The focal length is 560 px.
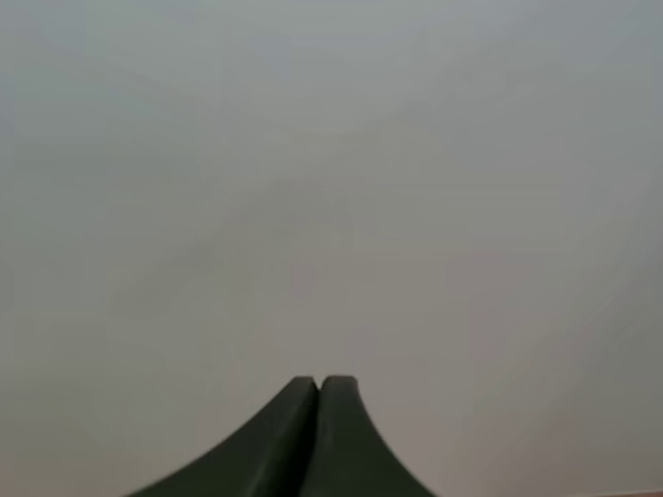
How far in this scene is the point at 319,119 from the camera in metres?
0.357

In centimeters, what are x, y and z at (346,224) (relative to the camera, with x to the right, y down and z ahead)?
(1.1, -1.7, 39.1)

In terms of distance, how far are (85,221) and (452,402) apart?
0.319m

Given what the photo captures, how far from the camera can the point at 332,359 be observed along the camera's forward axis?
0.444 meters

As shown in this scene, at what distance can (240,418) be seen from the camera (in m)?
0.466

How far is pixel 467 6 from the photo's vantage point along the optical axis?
33.0 cm

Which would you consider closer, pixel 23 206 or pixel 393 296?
pixel 23 206

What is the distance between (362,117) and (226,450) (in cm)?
30.1

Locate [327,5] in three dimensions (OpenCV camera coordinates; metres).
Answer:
(-0.002, -0.143, 0.327)

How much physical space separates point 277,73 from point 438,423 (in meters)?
0.320

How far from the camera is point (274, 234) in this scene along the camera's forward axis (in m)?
0.392

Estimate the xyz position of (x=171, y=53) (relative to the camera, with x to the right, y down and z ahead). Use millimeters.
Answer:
(-93, -114, 336)

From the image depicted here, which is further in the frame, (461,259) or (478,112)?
(461,259)

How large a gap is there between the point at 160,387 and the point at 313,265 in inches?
6.30

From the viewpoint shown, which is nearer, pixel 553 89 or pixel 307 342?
pixel 553 89

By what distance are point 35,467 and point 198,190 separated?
28.6 centimetres

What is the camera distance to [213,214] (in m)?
0.383

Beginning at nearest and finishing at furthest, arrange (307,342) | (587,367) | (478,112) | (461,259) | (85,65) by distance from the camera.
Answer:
(85,65) → (478,112) → (461,259) → (307,342) → (587,367)

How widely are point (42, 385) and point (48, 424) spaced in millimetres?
39

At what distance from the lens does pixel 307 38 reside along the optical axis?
0.335 metres

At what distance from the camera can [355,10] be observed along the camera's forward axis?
32.9 cm

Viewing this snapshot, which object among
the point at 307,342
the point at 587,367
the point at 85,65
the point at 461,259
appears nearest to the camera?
the point at 85,65

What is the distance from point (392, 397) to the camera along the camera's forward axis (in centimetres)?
46.6
